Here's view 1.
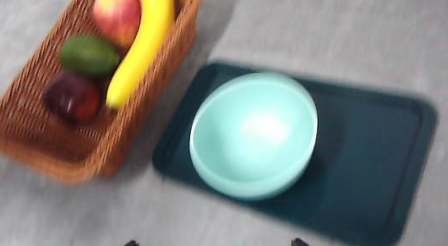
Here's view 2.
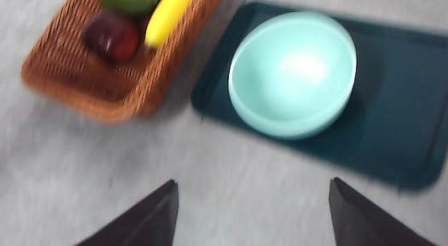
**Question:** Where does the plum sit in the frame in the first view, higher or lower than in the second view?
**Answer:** lower

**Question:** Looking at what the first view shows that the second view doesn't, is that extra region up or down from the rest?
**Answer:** up

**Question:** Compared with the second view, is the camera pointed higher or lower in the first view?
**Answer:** higher

